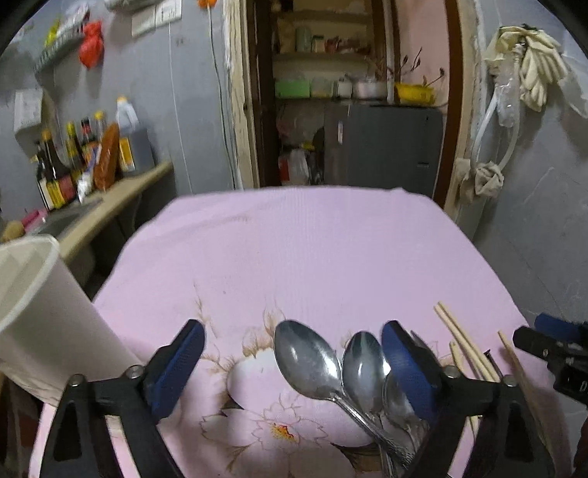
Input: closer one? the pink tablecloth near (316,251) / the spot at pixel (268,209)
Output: the pink tablecloth near (316,251)
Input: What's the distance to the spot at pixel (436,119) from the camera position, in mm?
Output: 869 mm
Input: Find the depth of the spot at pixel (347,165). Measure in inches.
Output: 40.0 in
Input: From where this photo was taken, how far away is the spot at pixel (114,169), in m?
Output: 0.519 m
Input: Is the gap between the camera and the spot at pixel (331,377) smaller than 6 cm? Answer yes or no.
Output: no
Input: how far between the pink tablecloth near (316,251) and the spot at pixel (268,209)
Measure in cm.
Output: 9.9 cm
